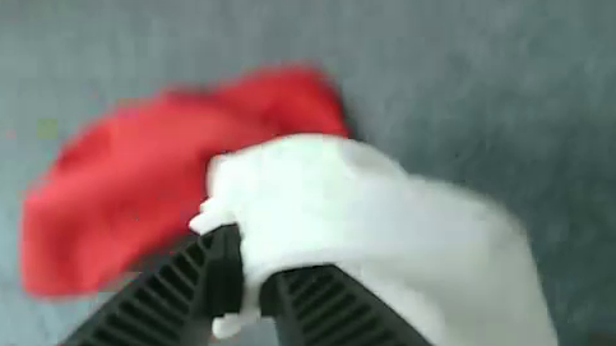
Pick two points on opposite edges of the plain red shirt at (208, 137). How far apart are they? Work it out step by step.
Physical size: about 19.9 cm
Endpoints: (21, 253), (317, 71)
Size in the image = sqrt((317 - 21)^2 + (253 - 71)^2) = 347 px
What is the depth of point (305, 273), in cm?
11.6
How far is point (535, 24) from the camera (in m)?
0.344
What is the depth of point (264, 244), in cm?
12.3
